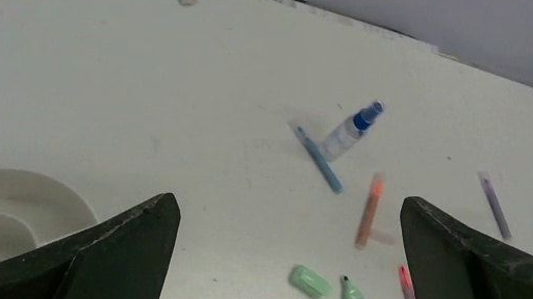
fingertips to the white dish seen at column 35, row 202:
29.0 centimetres
